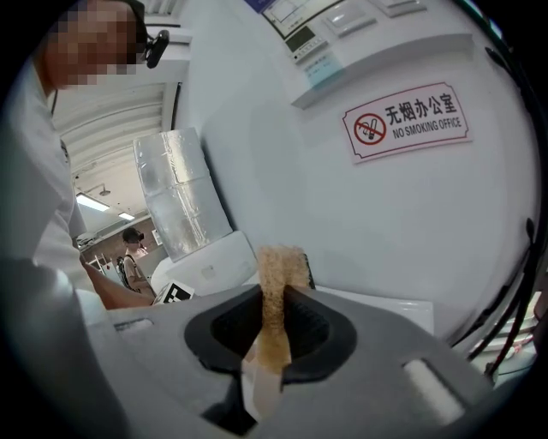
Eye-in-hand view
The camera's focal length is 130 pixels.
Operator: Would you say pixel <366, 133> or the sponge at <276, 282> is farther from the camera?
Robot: pixel <366, 133>
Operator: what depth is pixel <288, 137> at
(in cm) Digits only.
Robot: 32.8
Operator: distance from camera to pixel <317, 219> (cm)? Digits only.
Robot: 36.3
